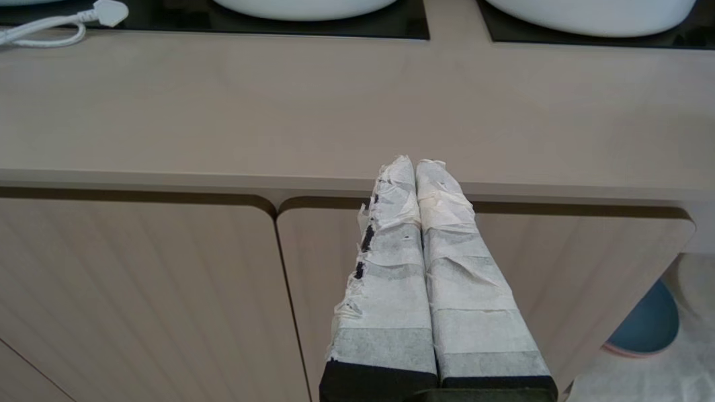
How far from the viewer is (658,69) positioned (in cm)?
52.7

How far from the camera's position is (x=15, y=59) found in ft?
1.765

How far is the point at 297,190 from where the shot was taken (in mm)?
402

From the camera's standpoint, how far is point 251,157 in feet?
1.339

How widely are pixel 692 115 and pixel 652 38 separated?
0.194 m

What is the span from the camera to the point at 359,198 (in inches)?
16.03

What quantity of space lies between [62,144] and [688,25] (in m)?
0.819

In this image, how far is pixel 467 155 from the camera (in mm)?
408

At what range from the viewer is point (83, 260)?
1.595 ft

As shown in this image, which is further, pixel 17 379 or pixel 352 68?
pixel 17 379

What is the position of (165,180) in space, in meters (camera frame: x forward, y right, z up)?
(0.397, -0.170, 0.018)

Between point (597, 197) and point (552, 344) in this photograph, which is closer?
point (597, 197)

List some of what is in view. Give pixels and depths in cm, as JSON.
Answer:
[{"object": "cabinet doors", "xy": [115, 304], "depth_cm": 54.6}]

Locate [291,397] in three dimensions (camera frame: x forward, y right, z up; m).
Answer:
(0.733, -0.109, -0.328)

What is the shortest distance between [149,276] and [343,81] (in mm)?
310

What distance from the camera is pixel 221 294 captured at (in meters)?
0.517

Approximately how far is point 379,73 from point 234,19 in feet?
0.791

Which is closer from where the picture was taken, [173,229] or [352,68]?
[173,229]
